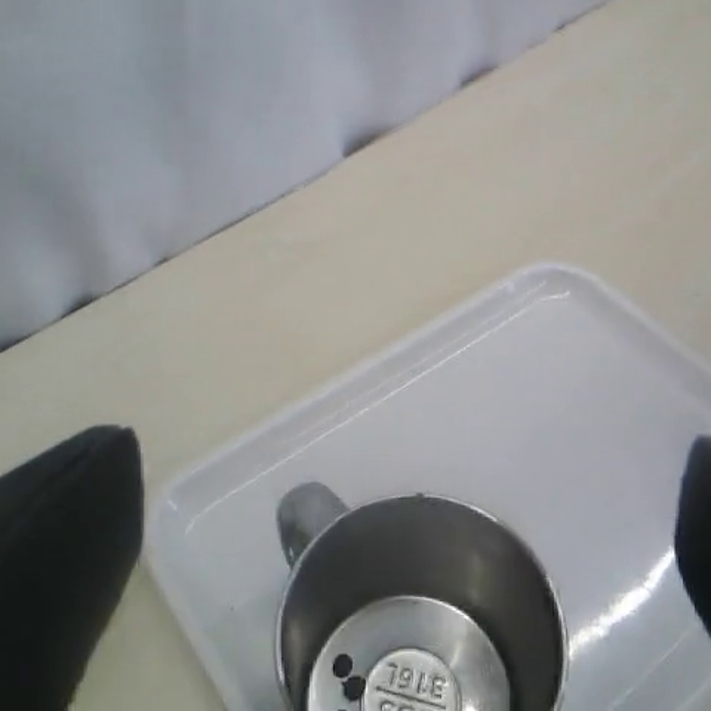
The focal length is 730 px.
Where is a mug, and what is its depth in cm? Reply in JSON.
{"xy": [419, 608], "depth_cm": 28.6}
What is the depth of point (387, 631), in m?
0.281
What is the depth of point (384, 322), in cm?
38.0
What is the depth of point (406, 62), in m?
0.451
